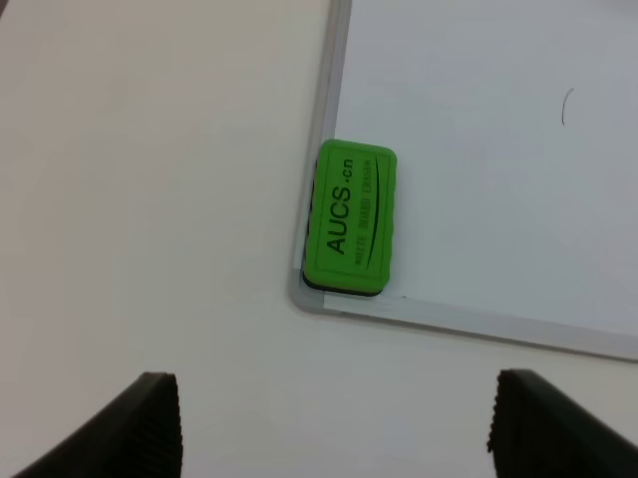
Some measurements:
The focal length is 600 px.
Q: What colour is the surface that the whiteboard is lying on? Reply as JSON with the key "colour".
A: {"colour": "white"}
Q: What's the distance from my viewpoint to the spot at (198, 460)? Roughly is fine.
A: 354 millimeters
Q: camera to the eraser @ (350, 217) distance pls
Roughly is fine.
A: 403 millimeters
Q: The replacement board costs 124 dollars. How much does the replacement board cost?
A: The replacement board costs 124 dollars.
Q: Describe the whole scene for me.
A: A whiteboard with a plain frame lies on a pale surface, and a block-shaped eraser with printed lettering rests on its corner. There is a short curved pen mark on the board. Two dark gripper fingers show at the bottom edge of the photo.
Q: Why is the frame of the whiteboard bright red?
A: It isn't red; the frame is grey.
